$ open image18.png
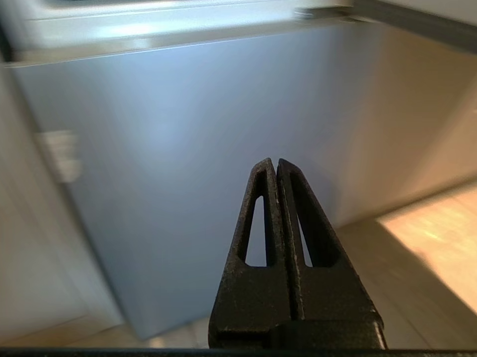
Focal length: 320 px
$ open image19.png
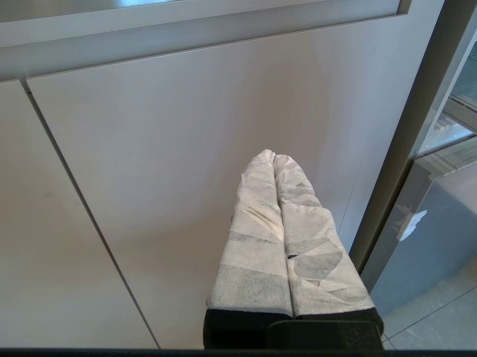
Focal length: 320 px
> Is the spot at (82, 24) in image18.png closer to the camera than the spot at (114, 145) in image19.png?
no
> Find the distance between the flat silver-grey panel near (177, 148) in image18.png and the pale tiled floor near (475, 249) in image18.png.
117.5cm
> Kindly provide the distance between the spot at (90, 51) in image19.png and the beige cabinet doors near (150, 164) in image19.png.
14.0cm
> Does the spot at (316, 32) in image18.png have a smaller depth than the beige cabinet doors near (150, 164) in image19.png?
no
